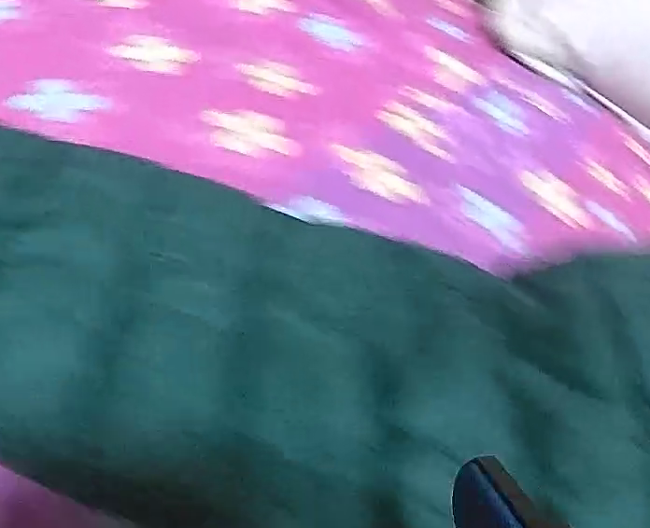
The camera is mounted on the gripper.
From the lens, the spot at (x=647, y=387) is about 17 centimeters away.
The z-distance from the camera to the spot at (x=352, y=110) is 35 centimeters.
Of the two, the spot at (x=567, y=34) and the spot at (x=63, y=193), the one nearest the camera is the spot at (x=63, y=193).
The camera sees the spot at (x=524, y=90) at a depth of 50 centimeters.
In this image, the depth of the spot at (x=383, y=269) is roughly 23 centimeters.
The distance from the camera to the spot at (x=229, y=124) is 30 centimeters.
